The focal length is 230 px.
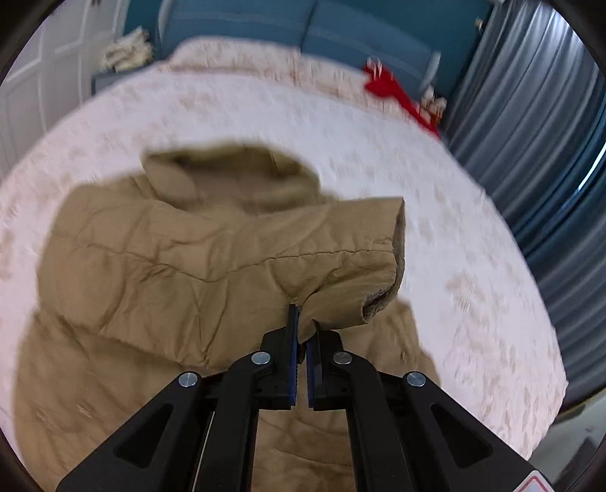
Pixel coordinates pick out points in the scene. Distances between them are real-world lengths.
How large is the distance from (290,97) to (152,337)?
2.909ft

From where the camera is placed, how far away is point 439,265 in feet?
1.311

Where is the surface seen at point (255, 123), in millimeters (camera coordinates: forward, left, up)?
(522, 124, 333)

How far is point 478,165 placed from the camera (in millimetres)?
1229

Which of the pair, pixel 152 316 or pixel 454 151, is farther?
pixel 454 151

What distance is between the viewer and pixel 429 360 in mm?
248

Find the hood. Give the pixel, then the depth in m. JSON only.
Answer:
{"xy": [227, 177], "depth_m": 0.327}

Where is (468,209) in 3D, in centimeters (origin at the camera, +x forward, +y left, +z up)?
(64.4, -55.6, 15.3)

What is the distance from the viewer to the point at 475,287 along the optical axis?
40.0cm

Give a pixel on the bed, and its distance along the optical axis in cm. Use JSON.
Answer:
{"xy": [473, 226], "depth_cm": 57.3}

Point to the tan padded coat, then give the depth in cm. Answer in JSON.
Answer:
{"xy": [151, 265], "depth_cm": 18.6}

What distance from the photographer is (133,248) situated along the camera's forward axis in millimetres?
184

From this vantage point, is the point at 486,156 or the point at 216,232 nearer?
the point at 216,232

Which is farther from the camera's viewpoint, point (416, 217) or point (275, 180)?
point (416, 217)

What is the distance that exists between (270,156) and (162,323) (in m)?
0.270

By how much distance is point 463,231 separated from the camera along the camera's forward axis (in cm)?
52.8

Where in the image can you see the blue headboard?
[341,34]

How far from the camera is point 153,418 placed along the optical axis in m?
0.043

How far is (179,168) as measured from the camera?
0.927 feet

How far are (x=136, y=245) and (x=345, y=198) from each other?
35.2 centimetres

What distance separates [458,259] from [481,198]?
2.024 ft
